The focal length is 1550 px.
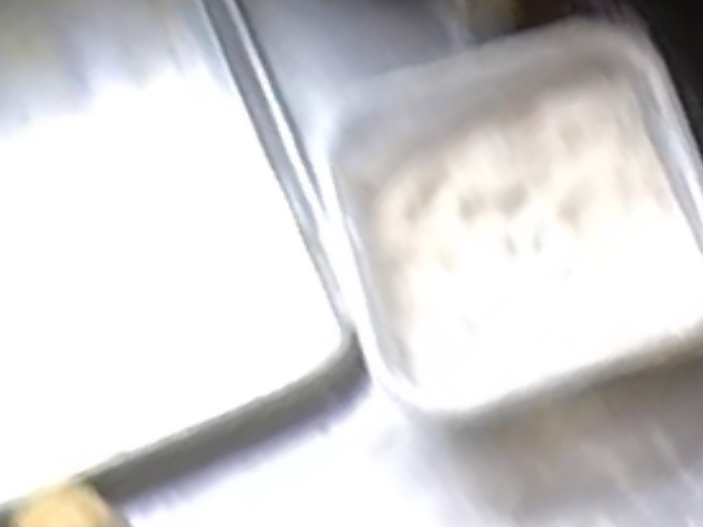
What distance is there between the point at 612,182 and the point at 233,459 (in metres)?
0.208

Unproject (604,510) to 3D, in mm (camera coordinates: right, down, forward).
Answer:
(109, 107, 661)

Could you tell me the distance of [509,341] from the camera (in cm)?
66.5

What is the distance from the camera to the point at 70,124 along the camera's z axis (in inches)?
31.06

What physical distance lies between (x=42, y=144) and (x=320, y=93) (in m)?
0.137

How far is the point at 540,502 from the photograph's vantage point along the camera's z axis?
0.667 meters

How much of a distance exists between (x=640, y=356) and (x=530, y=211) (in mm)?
98

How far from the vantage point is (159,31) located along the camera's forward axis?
798 mm

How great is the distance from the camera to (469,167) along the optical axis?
0.710 metres

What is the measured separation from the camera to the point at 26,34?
81.4 centimetres

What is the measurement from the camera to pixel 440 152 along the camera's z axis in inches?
28.06

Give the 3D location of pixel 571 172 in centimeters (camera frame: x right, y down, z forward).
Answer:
(10.0, -4.1, 69.8)

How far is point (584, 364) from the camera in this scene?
0.642m

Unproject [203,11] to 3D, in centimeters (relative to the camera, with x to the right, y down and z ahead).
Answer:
(-7.2, -12.6, 79.9)

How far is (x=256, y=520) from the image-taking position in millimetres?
686

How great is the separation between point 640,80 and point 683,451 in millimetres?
165
